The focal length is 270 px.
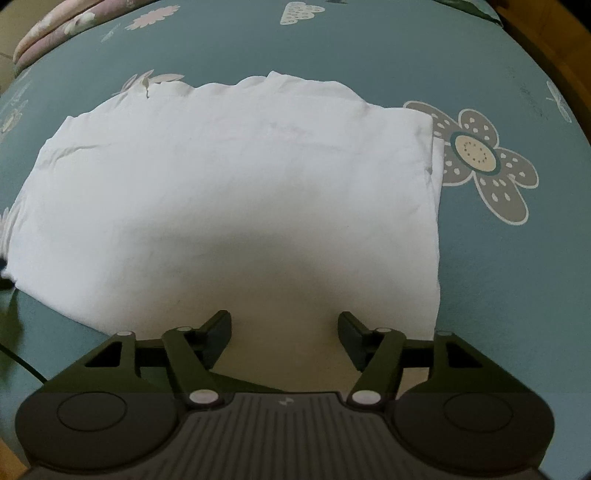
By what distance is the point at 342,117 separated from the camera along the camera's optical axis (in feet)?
0.726

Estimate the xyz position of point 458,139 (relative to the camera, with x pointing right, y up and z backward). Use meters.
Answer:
(0.157, 0.113, -0.216)

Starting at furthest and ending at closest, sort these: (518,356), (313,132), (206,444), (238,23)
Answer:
(238,23)
(313,132)
(518,356)
(206,444)

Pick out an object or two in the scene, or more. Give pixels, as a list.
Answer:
- pink quilt (53, 23)

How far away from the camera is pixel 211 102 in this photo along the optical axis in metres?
0.238

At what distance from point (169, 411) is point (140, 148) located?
0.248 meters

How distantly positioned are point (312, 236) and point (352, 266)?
0.032 m

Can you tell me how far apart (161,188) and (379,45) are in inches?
13.13

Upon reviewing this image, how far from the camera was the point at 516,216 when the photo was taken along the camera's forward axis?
0.185 m

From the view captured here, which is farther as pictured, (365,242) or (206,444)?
(365,242)

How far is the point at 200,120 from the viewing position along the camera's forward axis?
22.7 centimetres

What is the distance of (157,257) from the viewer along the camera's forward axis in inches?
6.97

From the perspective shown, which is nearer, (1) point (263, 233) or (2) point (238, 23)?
(1) point (263, 233)

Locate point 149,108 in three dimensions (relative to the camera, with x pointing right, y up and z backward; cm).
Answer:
(-16.2, 16.4, -24.2)

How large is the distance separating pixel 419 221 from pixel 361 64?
0.217 m

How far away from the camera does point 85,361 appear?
6.4 cm

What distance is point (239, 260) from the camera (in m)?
0.175

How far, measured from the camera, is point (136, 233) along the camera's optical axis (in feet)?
0.606
